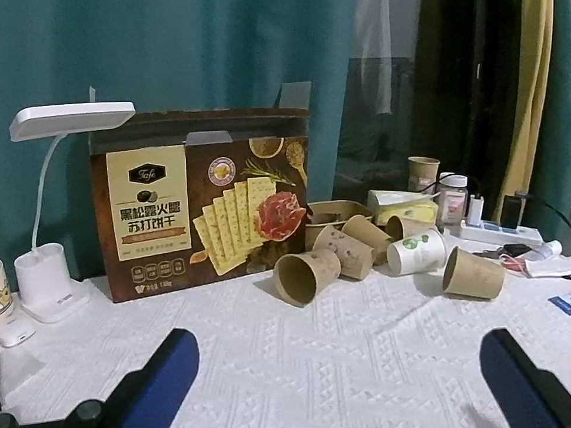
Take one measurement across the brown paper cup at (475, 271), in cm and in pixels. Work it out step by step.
Actual size ≈ 6.2 cm
Endpoints: (469, 296), (479, 256)
Size in the image = √((479 - 469)² + (296 - 256)²) = 41 px
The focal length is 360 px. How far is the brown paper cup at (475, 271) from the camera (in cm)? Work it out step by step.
Distance from the camera = focal length × actual size / size in the image = 360 × 6.2 / 41 = 54.4 cm
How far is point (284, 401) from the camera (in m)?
0.338
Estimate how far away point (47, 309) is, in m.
0.387
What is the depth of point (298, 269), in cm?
53.0
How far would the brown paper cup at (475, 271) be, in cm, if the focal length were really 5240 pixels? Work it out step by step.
Distance from the camera = focal length × actual size / size in the image = 5240 × 6.2 / 41 = 792.4 cm
